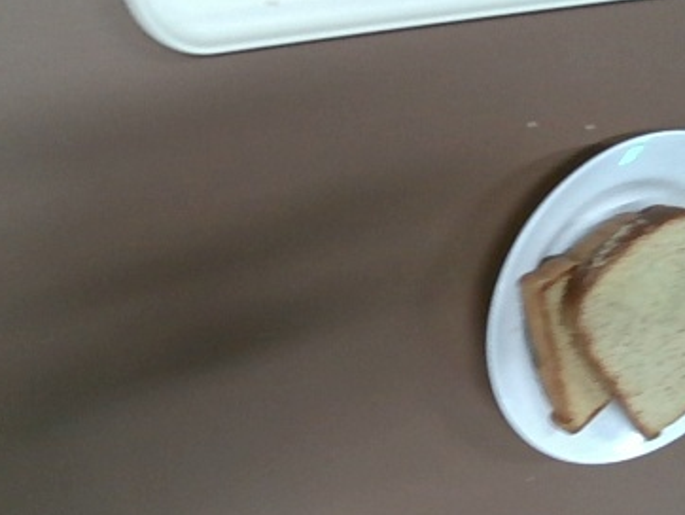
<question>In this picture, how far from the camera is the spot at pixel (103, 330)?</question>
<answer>It's 384 mm away.</answer>
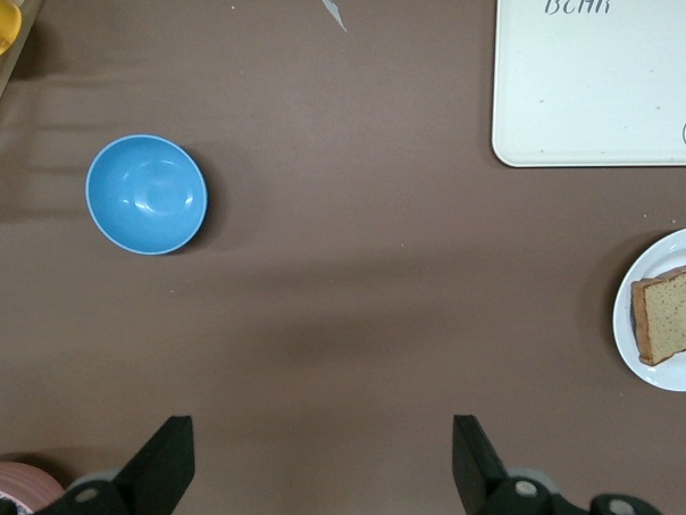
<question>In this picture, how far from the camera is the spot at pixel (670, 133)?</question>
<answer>It's 543 mm away.</answer>
